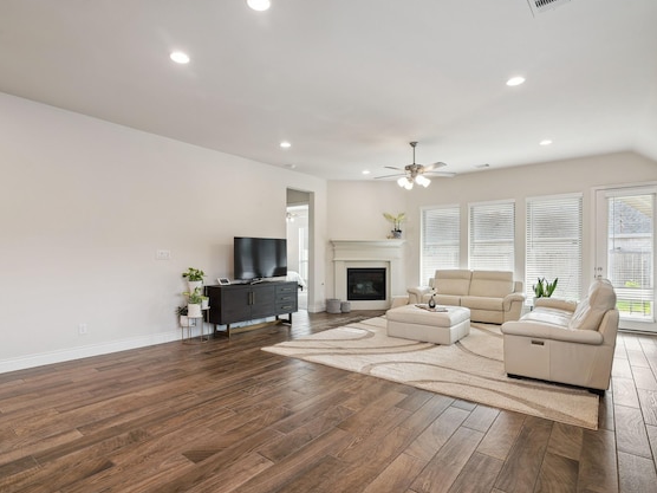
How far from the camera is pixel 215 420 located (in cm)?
275

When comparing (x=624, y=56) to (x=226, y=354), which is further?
(x=226, y=354)

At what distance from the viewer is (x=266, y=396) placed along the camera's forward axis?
3.22 meters

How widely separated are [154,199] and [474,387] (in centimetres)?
464

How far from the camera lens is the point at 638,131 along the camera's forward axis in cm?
502

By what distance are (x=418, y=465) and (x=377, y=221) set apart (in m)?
6.61

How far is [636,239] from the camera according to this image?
5994 mm

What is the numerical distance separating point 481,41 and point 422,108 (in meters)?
1.31

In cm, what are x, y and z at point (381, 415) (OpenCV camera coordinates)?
(41, 134, 287)

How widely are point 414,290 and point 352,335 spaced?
1.95 metres

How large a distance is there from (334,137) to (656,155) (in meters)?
4.80

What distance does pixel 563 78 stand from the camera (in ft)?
11.5

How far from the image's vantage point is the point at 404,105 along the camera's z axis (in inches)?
161

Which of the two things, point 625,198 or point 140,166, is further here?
point 625,198

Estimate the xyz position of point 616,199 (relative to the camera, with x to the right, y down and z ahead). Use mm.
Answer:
(4846, -798, 6196)

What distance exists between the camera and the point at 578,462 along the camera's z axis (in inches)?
88.8

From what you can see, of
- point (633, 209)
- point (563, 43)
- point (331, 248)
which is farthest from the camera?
point (331, 248)

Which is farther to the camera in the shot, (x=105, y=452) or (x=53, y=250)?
(x=53, y=250)

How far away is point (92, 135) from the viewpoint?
444cm

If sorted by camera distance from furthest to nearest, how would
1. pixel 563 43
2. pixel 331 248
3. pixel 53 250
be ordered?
pixel 331 248, pixel 53 250, pixel 563 43

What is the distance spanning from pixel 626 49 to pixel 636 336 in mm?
4683

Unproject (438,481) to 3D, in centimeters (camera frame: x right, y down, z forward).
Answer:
(62, 132, 204)

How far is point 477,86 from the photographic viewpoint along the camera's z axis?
3647 millimetres
